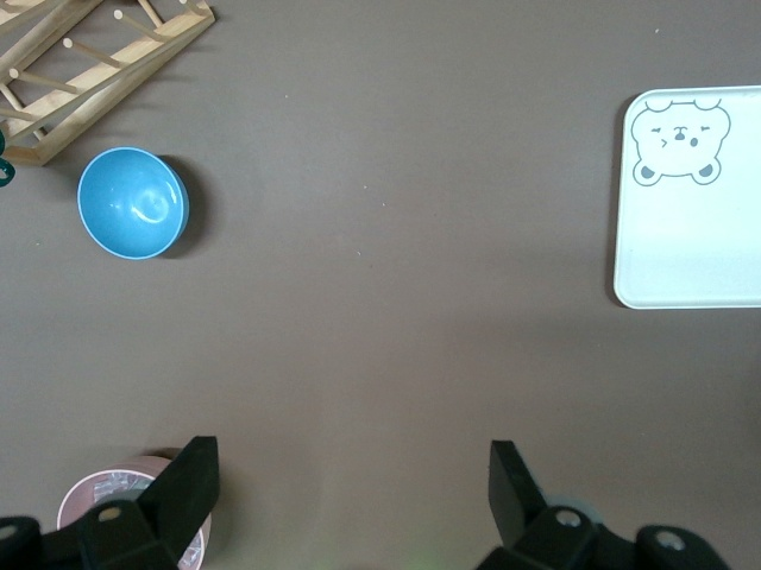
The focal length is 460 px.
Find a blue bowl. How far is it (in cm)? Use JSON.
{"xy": [131, 196], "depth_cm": 58.9}
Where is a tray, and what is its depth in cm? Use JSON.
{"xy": [687, 244], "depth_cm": 57.9}
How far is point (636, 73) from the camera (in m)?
0.549
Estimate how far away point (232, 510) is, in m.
0.685
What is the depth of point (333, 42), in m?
0.561
